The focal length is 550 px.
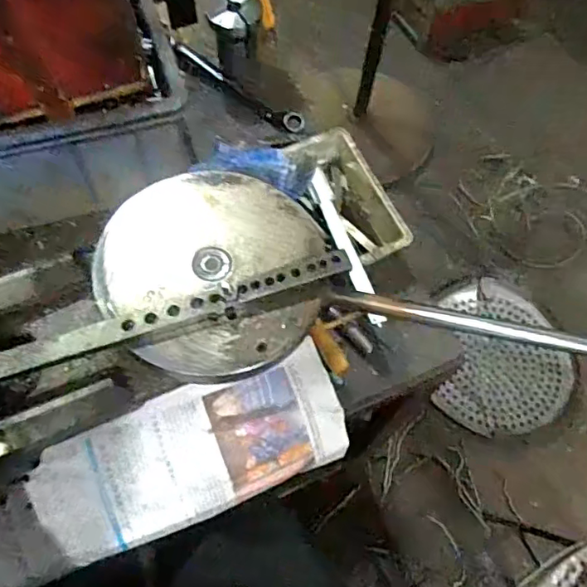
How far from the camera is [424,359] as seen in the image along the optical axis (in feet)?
4.389

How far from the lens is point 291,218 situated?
0.492 m

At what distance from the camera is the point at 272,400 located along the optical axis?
53.1cm

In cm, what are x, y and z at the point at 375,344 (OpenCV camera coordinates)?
(8.7, 5.4, 58.8)

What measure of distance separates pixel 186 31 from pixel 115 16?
375 millimetres

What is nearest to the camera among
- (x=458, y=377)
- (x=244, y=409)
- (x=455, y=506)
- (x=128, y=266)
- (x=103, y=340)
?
(x=103, y=340)

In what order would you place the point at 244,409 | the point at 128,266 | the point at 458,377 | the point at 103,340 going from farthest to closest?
the point at 458,377, the point at 244,409, the point at 128,266, the point at 103,340

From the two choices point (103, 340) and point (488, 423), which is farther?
point (488, 423)

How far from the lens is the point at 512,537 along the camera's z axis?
115.1cm

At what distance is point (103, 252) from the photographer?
1.516ft

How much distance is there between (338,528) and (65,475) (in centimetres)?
77.7

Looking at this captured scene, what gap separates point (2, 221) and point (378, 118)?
4.021ft

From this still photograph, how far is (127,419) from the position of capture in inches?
19.90

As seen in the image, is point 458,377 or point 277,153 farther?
point 458,377

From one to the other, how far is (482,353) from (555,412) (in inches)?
8.20

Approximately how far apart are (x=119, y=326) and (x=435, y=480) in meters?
1.019

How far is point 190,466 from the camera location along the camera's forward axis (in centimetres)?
50.6

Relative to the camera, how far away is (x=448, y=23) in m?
1.725

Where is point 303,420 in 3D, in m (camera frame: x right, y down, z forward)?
(0.010, 0.121, 0.528)

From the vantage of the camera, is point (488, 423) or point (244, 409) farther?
point (488, 423)

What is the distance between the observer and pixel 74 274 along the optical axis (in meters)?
0.483

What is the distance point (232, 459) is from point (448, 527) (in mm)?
871

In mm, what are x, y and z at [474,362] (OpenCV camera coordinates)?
(444, 170, 1359)
